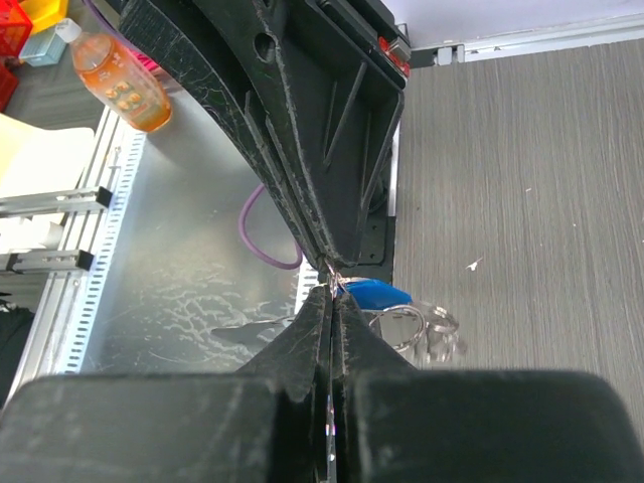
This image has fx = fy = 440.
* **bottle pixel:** (117, 75)
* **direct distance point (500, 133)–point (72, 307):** 27.7 inches
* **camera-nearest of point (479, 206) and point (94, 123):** point (479, 206)
